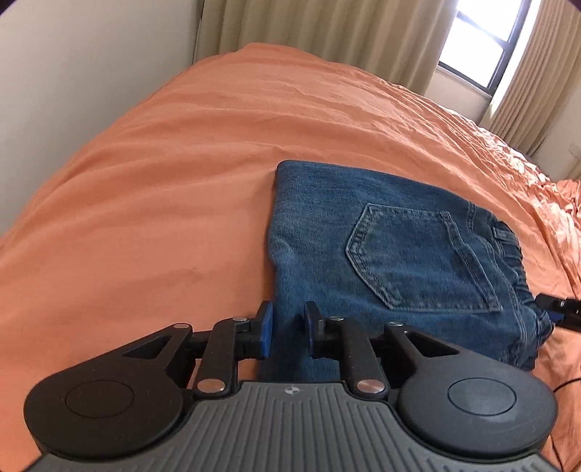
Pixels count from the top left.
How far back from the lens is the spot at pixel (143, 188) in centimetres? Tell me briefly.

23.0 cm from the camera.

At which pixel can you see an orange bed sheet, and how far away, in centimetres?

(163, 181), 24.2 cm

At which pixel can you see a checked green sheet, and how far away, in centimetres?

I can't spot any checked green sheet.

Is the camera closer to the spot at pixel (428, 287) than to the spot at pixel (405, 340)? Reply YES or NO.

NO.

